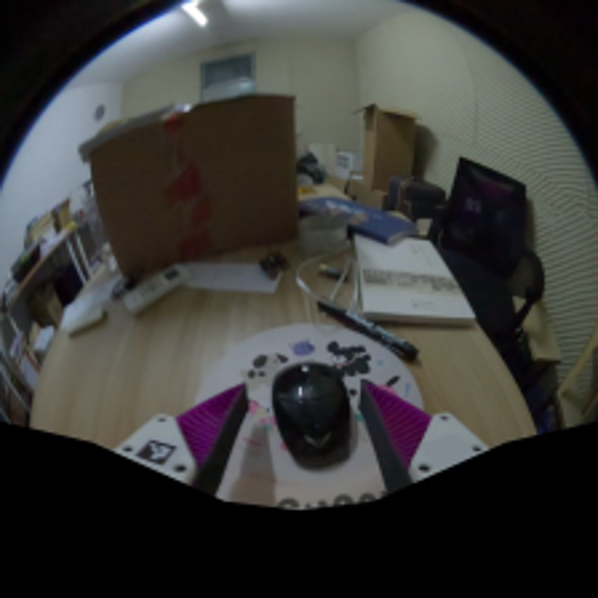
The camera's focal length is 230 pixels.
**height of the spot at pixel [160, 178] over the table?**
Relative to the table, the height of the spot at pixel [160, 178] is 187 millimetres.

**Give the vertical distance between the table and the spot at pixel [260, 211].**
Measured up from the table, the spot at pixel [260, 211] is at 74 millimetres.

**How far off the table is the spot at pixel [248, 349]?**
Measured up from the table, the spot at pixel [248, 349] is at 0 millimetres.

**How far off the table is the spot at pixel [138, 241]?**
Measured up from the table, the spot at pixel [138, 241] is at 75 millimetres.

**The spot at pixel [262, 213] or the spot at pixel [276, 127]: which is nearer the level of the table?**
Of the spot at pixel [262, 213] and the spot at pixel [276, 127], the spot at pixel [262, 213] is lower.

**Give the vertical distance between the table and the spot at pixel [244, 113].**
Measured up from the table, the spot at pixel [244, 113] is at 277 millimetres.

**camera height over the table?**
The lens's height over the table is 219 millimetres.

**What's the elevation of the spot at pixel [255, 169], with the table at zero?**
Relative to the table, the height of the spot at pixel [255, 169] is 160 millimetres.

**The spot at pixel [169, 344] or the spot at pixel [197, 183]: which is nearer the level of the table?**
The one that's lower is the spot at pixel [169, 344].

